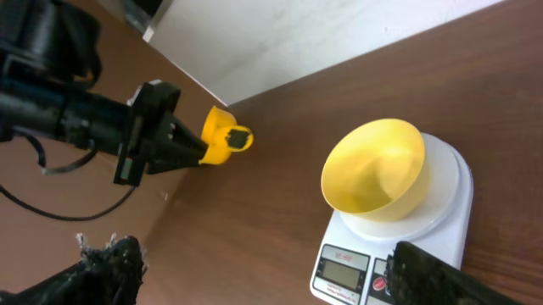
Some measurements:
Would swinging the camera left bring the pale yellow bowl at (376, 172) closer to the middle of the image?
no

Which side should I shove the white scale at (361, 240) from, right or left, so it slides out of the frame across the more distant side edge?
right

To tow the pale yellow bowl at (376, 172) toward the nearer side edge of the picture, do you pull it left?
no

